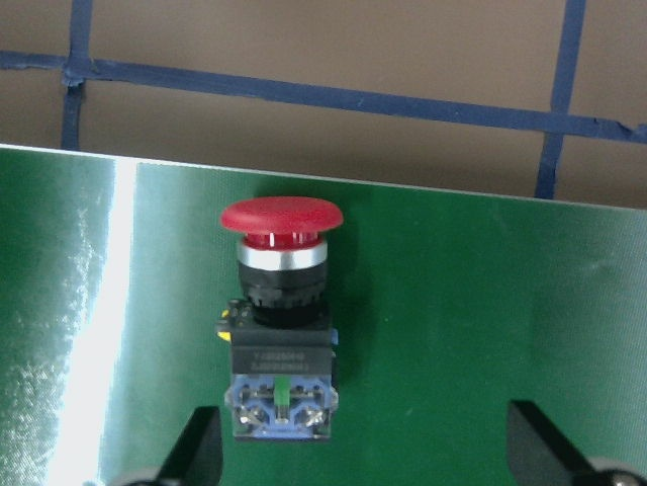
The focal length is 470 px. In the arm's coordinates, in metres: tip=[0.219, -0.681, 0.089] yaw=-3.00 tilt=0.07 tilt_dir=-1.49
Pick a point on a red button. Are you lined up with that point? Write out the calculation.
Red button: at (279, 323)
Going straight down, the gripper lands at: (356, 391)
Gap right in the image ≈ -0.026 m
Gap up in the image ≈ 0.032 m
Image right, in the arm's axes = (cos(yaw), sin(yaw)) = (cos(-3.00), sin(-3.00)) = (-0.990, -0.141)
Image up, in the arm's axes = (-sin(yaw), cos(yaw)) = (0.141, -0.990)
Move = gap right × image right + gap up × image up = -0.026 × (-0.990, -0.141) + 0.032 × (0.141, -0.990) = (0.030, -0.028) m
New position = tip + move = (0.219, -0.681) + (0.030, -0.028) = (0.249, -0.709) m
Length of the move = √(0.030² + (-0.028)²) = 0.041 m
Lined up (within 0.02 m)? 0.041 ≥ 0.02, so no
